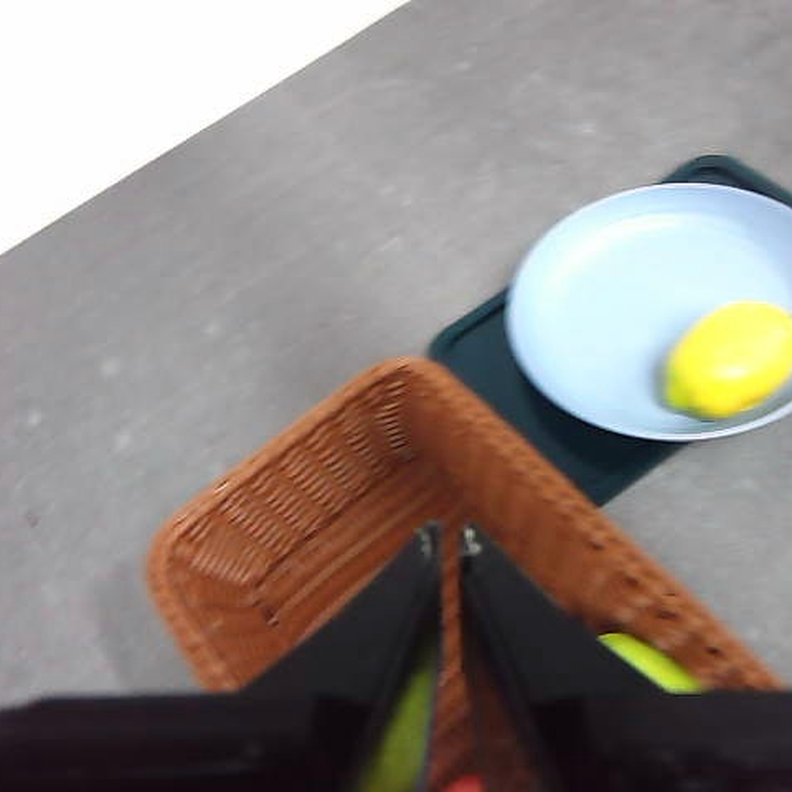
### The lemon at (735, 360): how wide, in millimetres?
76 millimetres

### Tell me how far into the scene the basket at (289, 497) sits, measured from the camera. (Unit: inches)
17.2 inches

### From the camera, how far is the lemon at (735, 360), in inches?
16.0 inches

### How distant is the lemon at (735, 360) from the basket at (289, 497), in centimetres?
26.2 centimetres

